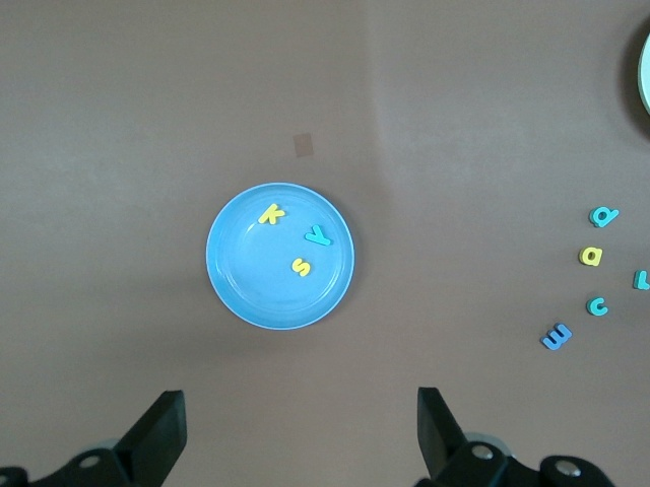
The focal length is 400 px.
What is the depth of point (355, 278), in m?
0.55
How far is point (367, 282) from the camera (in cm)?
54.8
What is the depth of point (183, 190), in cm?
54.2
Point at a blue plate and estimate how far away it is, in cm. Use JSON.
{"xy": [244, 285], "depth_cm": 54.6}
